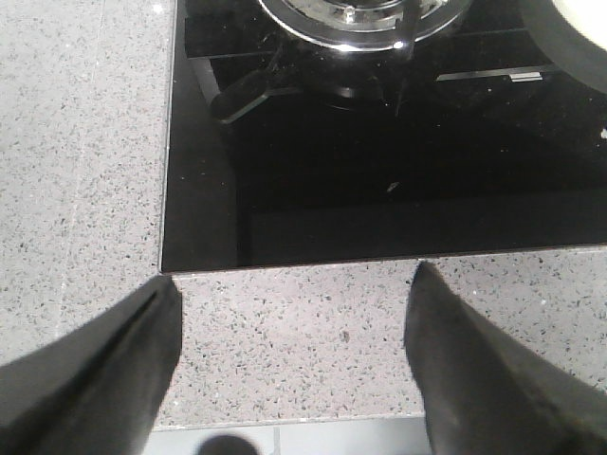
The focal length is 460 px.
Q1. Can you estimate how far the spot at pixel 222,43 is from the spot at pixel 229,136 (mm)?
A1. Approximately 82 mm.

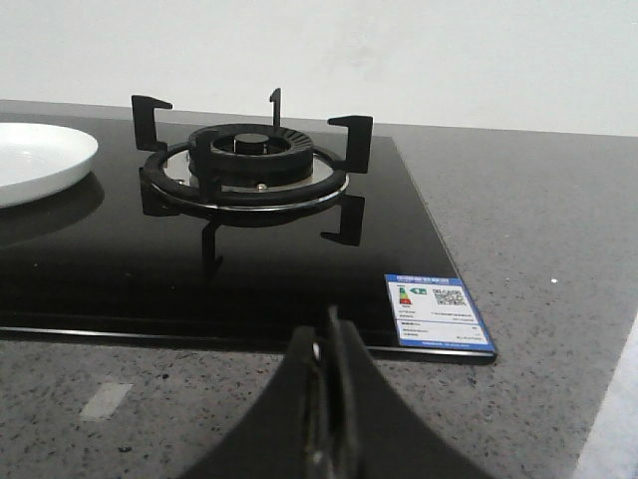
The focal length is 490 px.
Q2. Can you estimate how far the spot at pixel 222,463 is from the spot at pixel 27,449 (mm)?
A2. Approximately 158 mm.

